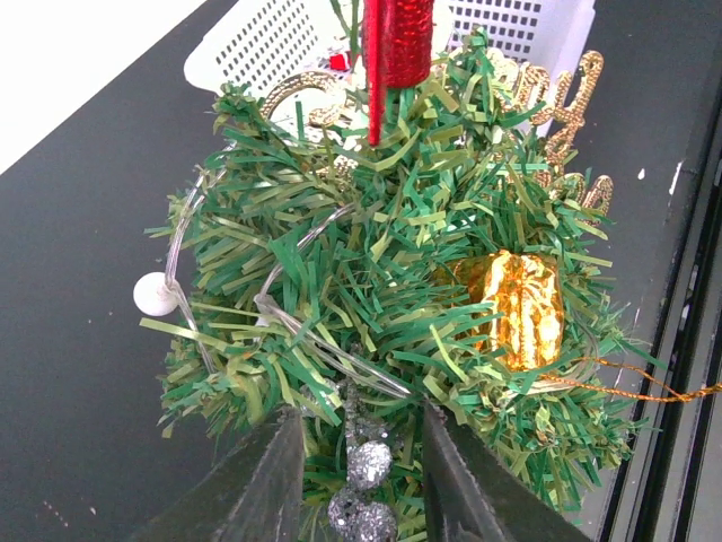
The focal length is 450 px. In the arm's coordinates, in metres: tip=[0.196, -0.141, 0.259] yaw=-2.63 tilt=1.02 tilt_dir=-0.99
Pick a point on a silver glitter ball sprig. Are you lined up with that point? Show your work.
Silver glitter ball sprig: pixel (369, 465)
Going straight down, the gripper lands at: (368, 432)
Error right in the image: about 0.001 m
Error up in the image: about -0.007 m
Image right, in the arm's axes = (cos(yaw), sin(yaw)) = (cos(-2.63), sin(-2.63)) = (-0.872, -0.490)
Image up, in the arm's axes = (-sin(yaw), cos(yaw)) = (0.490, -0.872)
Move = error right * image right + error up * image up = 0.001 * (-0.872, -0.490) + (-0.007) * (0.490, -0.872) = (-0.004, 0.006) m
New position = tip + move = (0.196, -0.141) + (-0.004, 0.006) = (0.192, -0.135) m
Length of the move = sqrt((-0.004)^2 + 0.006^2) = 0.007 m
Lined up (within 0.02 m)? 0.007 < 0.02, so yes
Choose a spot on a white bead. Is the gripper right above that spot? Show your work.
White bead: pixel (155, 294)
Going straight down, the gripper lands at: (368, 432)
Error right in the image: about -0.076 m
Error up in the image: about 0.051 m
Image right, in the arm's axes = (cos(yaw), sin(yaw)) = (cos(-2.63), sin(-2.63)) = (-0.872, -0.490)
Image up, in the arm's axes = (-sin(yaw), cos(yaw)) = (0.490, -0.872)
Move = error right * image right + error up * image up = -0.076 * (-0.872, -0.490) + 0.051 * (0.490, -0.872) = (0.091, -0.007) m
New position = tip + move = (0.196, -0.141) + (0.091, -0.007) = (0.287, -0.148) m
Length of the move = sqrt(0.091^2 + (-0.007)^2) = 0.091 m
Lined up (within 0.02 m)? 0.091 >= 0.02, so no
